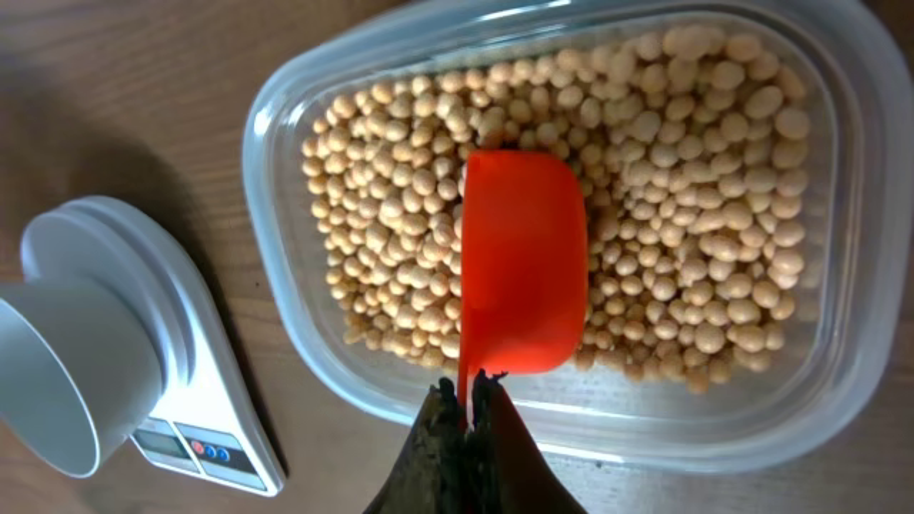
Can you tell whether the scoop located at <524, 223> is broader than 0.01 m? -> Yes
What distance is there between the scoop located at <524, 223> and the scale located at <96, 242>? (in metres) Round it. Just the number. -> 0.26
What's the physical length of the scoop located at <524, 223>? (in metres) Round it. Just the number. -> 0.05
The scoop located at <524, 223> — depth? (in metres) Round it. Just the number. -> 0.11
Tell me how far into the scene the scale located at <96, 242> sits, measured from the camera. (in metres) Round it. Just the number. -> 0.26
